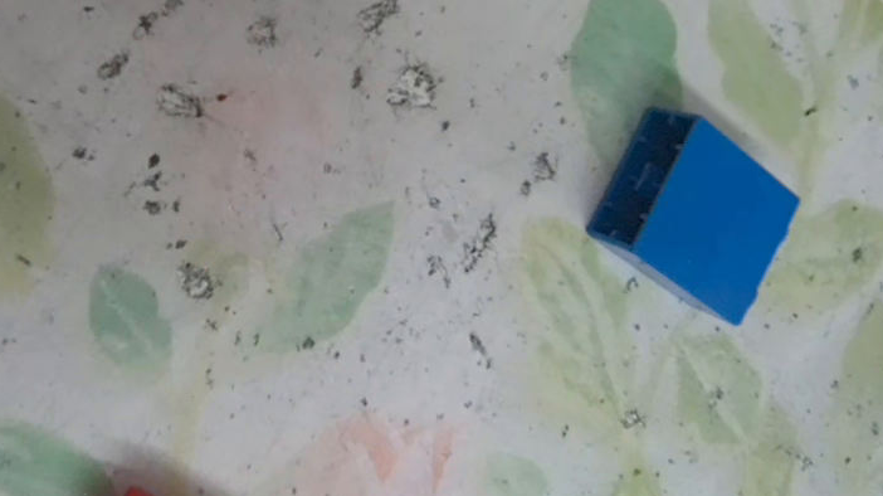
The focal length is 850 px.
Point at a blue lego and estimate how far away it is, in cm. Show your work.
Pixel: (693, 210)
Edge pixels: (659, 281), (733, 142)
Span in pixels = sqrt((733 - 659)^2 + (281 - 142)^2) = 157 px
Actual span ≈ 3.2 cm
Depth = focal length * actual span / span in pixels = 850 * 3.2 / 157 = 17.3 cm
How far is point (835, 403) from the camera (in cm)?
22.6
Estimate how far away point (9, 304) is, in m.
0.145
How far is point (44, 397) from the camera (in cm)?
14.9
